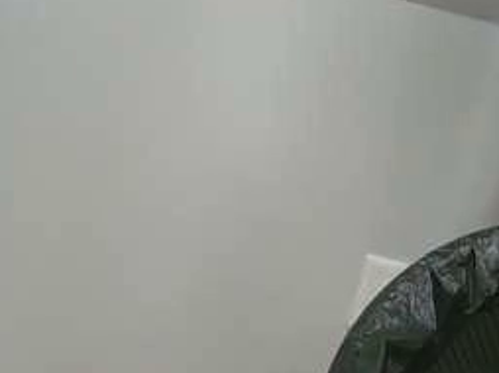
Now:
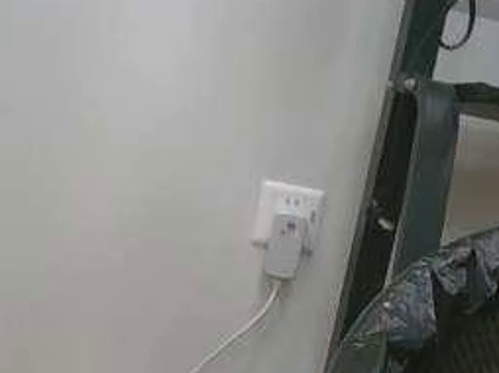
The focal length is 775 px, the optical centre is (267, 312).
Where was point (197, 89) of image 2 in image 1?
[294, 140]
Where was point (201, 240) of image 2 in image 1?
[285, 324]
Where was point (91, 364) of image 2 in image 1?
out of view
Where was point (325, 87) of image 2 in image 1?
[453, 145]
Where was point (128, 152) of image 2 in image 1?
[204, 213]
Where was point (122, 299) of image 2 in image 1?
out of view
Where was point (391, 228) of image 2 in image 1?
out of view
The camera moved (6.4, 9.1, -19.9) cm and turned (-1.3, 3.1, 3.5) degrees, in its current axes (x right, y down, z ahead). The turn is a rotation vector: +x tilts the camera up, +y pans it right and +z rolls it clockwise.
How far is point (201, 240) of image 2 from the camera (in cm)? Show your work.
Same point in image 1: (285, 324)
Lens distortion: small
Corrected for the turn = (285, 324) rotated by (1.3, -3.1, -3.5) degrees = (243, 307)
Disparity in y = 307 − 240 = 67 px
Pixels from centre = 307 − 312 = -5 px
Depth = (focal length × move down − pixels from centre × move ahead) ÷ disparity = (775 × 9.1 − (-5) × (-19.9)) ÷ 67 = (7052.5 − 99.5) ÷ 67 = 6953 ÷ 67 = 103.8 cm
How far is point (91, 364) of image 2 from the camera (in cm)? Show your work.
Same point in image 1: out of view, so can't triangulate
Estimated depth ≈ 106.9 cm
